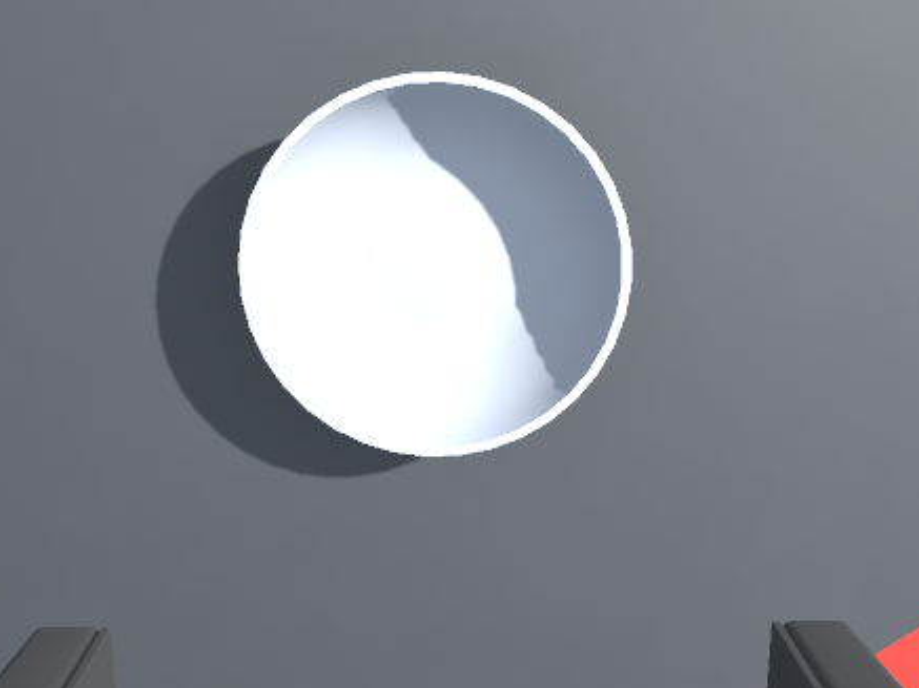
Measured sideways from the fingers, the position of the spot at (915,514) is 0.173 metres right.
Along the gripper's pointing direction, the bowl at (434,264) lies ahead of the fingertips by 0.204 metres.
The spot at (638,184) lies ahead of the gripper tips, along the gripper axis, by 0.206 metres.
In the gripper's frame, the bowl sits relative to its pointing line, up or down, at 0.007 metres up.
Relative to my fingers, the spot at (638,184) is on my right.
